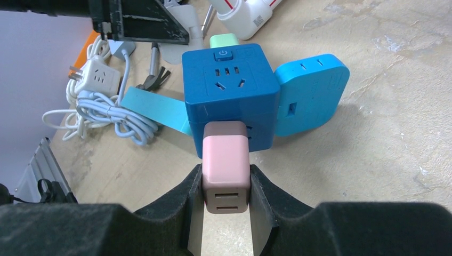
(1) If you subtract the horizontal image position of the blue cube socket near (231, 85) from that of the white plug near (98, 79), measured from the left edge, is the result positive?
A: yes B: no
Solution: B
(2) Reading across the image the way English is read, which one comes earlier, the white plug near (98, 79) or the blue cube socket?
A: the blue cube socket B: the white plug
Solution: B
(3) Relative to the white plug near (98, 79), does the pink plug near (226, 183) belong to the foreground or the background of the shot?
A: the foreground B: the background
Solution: A
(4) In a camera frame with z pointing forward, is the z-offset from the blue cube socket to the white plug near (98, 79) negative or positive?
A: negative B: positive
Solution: B
